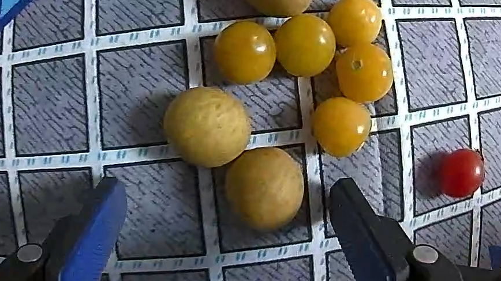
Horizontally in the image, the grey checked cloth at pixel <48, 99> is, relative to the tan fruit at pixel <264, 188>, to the left.
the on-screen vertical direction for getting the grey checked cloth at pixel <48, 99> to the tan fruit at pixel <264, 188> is down
